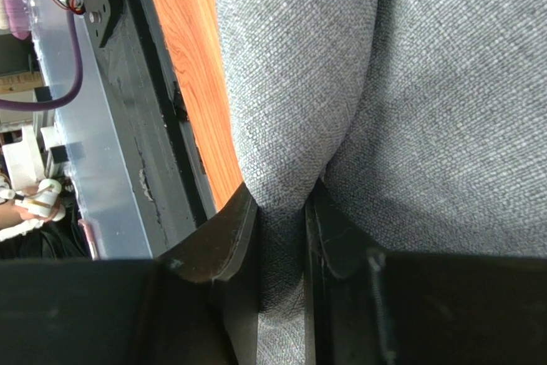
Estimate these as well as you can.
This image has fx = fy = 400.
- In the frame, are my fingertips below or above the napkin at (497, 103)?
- Below.
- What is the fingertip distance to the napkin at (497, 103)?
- 0.081 m.
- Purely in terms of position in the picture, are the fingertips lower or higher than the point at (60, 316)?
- Higher.
